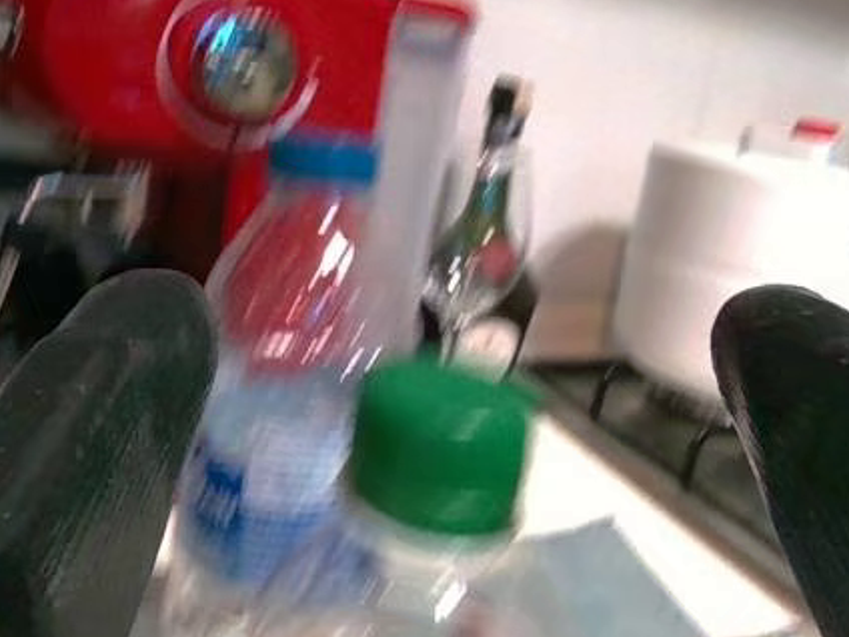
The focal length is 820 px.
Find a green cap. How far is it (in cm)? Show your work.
Position in the image: (439, 447)
Edges: (355, 434), (524, 459)
Size in pixels = sqrt((524 - 355)^2 + (459 - 434)^2) = 171 px
True size: about 3.1 cm
Depth = focal length * true size / size in pixels = 820 * 3.1 / 171 = 14.9 cm
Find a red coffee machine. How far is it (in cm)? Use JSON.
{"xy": [167, 43], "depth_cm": 36.4}
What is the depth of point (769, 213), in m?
0.554
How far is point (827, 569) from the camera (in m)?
0.076
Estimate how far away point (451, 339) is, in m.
0.582
